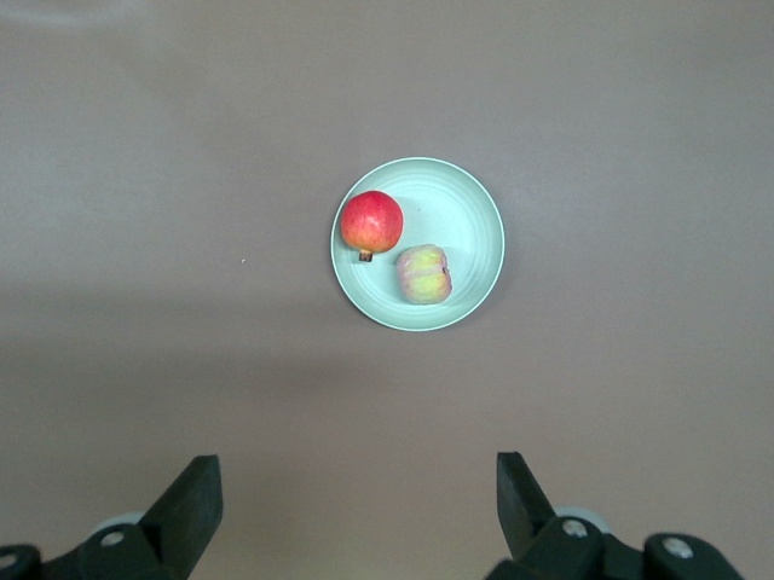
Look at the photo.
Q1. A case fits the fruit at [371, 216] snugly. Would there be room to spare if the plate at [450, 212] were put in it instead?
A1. no

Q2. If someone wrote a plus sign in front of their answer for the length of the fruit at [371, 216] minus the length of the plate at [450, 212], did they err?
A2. yes

